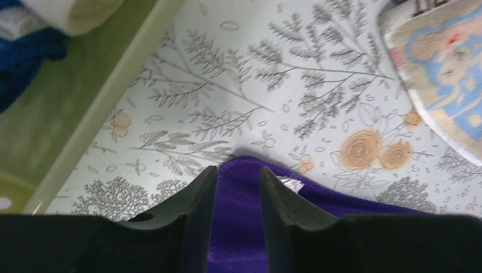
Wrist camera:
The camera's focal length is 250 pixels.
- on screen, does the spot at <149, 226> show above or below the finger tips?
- In the picture, the spot at <149, 226> is below the finger tips.
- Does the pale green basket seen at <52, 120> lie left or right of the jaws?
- The answer is left.
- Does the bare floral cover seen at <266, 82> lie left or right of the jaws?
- The answer is right.
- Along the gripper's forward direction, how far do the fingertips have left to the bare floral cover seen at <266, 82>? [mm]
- Still 59 mm.
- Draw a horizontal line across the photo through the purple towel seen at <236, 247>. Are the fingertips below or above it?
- The fingertips appear above the purple towel seen at <236, 247> in the photo.
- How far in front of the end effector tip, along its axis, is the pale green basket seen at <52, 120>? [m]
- Close to 0.025 m.
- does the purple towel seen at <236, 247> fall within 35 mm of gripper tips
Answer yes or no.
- No.
